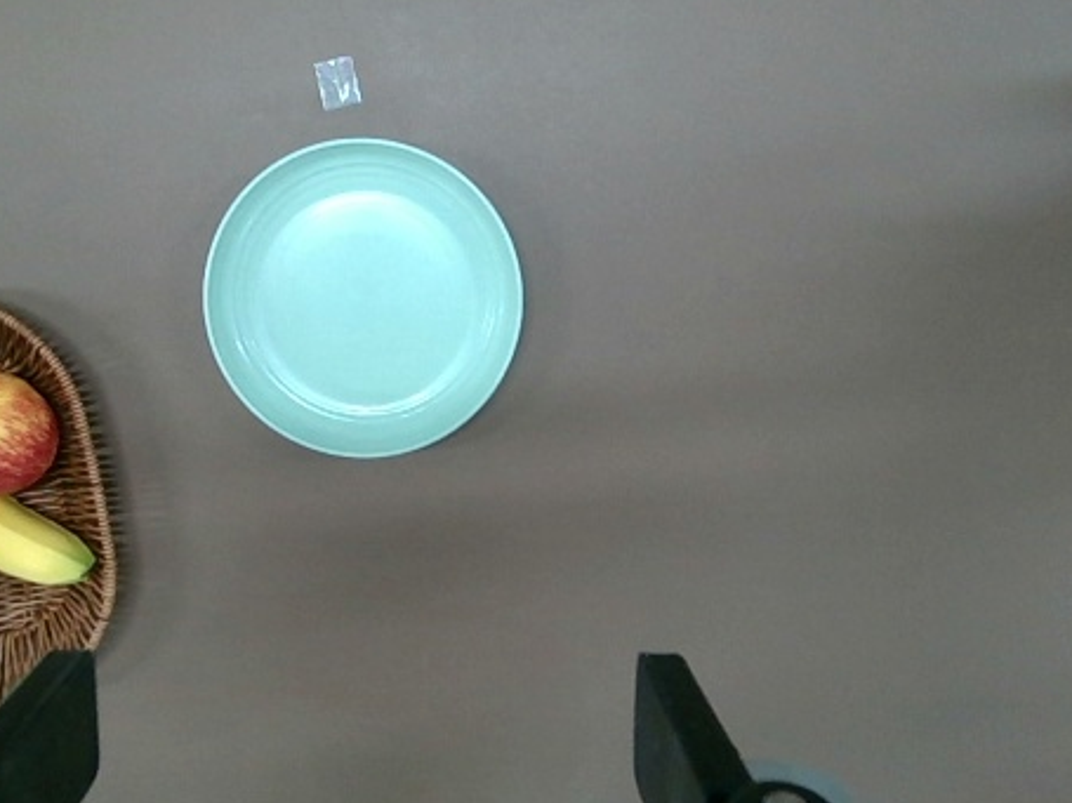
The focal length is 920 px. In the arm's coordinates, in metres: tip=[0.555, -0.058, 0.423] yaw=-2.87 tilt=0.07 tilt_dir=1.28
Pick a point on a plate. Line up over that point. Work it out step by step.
Plate: at (364, 283)
Where the gripper would land: (436, 327)
Error right in the picture ~ -0.046 m
Error up in the picture ~ 0.028 m
Picture right, in the arm's axes = (cos(yaw), sin(yaw)) = (cos(-2.87), sin(-2.87)) = (-0.963, -0.268)
Picture up, in the arm's axes = (-sin(yaw), cos(yaw)) = (0.268, -0.963)
Move = error right * picture right + error up * picture up = -0.046 * (-0.963, -0.268) + 0.028 * (0.268, -0.963) = (0.052, -0.015) m
New position = tip + move = (0.555, -0.058) + (0.052, -0.015) = (0.607, -0.073) m
Length of the move = sqrt(0.052**2 + (-0.015)**2) = 0.054 m
Lined up to begin with (within 0.02 m)? 0.054 >= 0.02, so no
